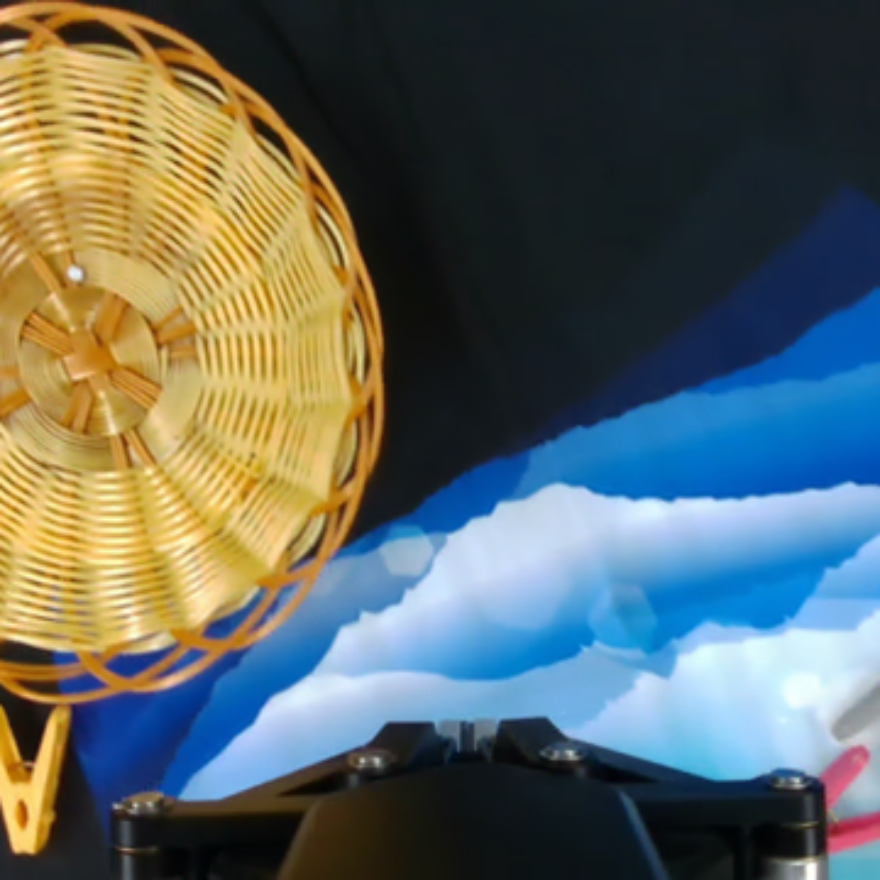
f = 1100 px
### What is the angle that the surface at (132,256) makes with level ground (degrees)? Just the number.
4

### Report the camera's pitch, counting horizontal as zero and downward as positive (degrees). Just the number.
82

